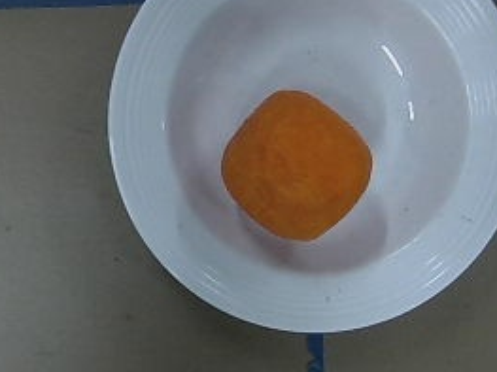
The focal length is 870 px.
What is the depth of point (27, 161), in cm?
48.9
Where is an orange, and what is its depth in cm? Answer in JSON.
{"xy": [297, 163], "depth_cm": 43.3}
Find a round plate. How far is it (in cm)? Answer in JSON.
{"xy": [335, 4], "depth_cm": 47.2}
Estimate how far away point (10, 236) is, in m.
0.494
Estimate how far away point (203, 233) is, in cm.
47.6
